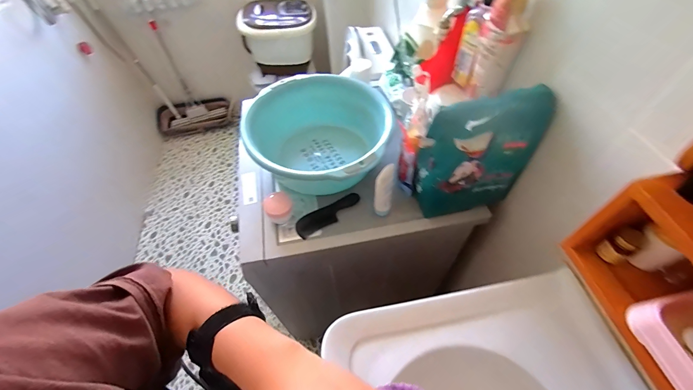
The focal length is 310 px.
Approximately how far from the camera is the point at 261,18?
1573 mm

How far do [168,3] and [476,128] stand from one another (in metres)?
1.728

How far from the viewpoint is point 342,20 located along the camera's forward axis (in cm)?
154.8

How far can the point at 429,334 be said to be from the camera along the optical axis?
0.539 meters

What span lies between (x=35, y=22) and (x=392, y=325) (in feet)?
5.485

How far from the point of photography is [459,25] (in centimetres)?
67.8

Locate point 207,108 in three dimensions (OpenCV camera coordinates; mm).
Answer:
(-911, -570, 2004)

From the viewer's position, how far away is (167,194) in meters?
1.751

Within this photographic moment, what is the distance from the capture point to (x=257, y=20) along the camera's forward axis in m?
1.582

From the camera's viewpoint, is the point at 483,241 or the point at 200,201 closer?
the point at 483,241

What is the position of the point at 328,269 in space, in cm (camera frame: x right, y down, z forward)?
(-4.5, 18.9, 77.0)

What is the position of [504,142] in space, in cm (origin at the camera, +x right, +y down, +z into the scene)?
(29.4, -9.7, 56.7)

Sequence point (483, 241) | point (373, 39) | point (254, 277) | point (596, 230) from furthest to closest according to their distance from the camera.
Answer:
point (373, 39), point (483, 241), point (254, 277), point (596, 230)

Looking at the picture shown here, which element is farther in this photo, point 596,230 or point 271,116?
point 271,116

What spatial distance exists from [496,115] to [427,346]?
1.343ft

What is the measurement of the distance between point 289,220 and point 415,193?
317 millimetres

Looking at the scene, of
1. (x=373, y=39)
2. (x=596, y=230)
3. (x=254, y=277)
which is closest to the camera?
(x=596, y=230)

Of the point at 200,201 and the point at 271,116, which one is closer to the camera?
the point at 271,116

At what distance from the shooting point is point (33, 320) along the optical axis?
19.4 cm

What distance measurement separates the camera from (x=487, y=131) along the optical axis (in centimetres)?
53.0

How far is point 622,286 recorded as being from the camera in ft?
1.228

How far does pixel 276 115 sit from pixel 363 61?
293mm

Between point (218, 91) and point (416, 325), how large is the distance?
1.959 meters
